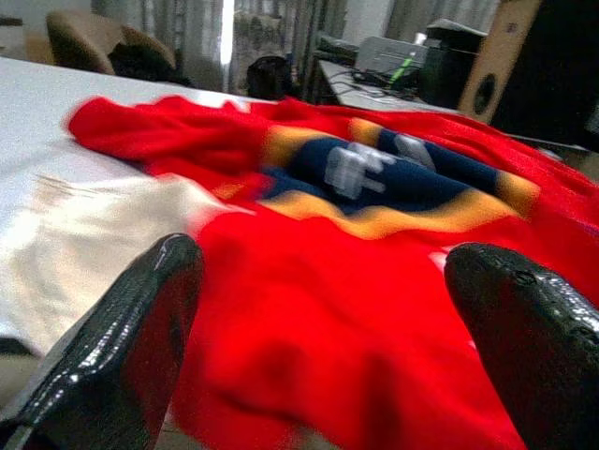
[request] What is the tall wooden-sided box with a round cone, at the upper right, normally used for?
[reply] Playing sound
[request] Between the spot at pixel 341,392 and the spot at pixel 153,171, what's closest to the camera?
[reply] the spot at pixel 341,392
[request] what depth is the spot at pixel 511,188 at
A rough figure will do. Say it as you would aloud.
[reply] two hundred sixty-five millimetres
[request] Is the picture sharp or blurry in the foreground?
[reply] Blurry
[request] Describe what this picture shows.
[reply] A red garment with a navy and yellow-orange band lies spread on a white table beside a cream cloth, with two dark gripper fingers in front and a cluttered room behind.
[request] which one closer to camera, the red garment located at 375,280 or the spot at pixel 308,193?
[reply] the red garment located at 375,280
